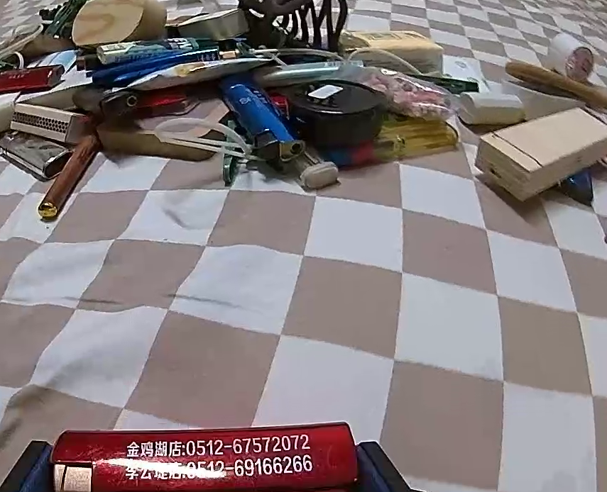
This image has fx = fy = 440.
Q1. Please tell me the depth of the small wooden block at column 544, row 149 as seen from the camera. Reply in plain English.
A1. Approximately 7.9 inches.

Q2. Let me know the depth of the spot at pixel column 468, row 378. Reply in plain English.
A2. Maybe 5.3 inches.

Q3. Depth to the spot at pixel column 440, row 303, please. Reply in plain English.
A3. Its depth is about 6.2 inches.

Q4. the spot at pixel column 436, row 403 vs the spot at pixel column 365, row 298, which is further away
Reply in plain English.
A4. The spot at pixel column 365, row 298 is further.

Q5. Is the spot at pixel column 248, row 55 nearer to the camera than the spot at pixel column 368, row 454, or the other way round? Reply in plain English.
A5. The spot at pixel column 368, row 454, by the look of it.

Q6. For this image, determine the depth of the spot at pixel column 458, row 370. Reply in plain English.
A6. The depth is 5.4 inches.

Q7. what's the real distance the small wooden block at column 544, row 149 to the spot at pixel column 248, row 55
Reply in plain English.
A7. Best guess: 7.2 inches.

